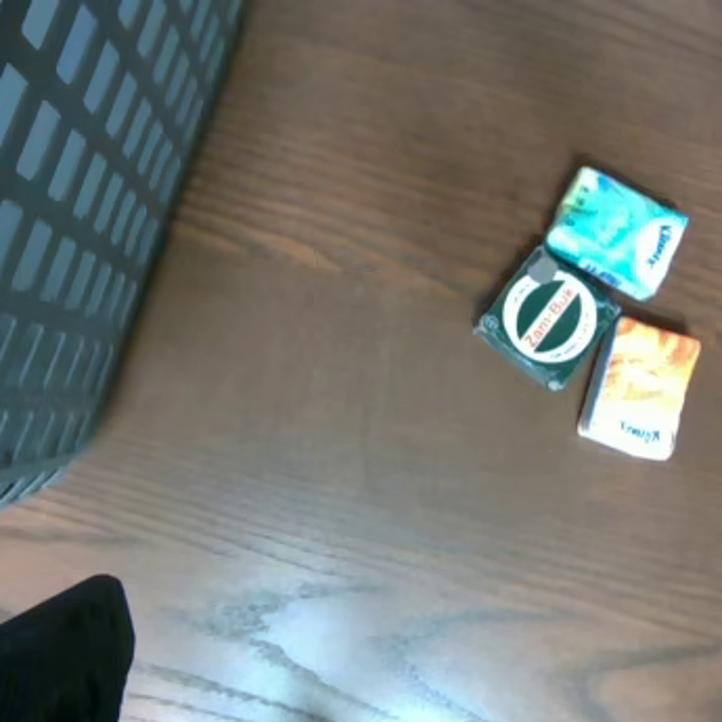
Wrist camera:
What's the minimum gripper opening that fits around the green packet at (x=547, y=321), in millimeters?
It measures about 64 millimeters.
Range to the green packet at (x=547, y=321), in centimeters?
Somewhere near 40.0 centimeters.
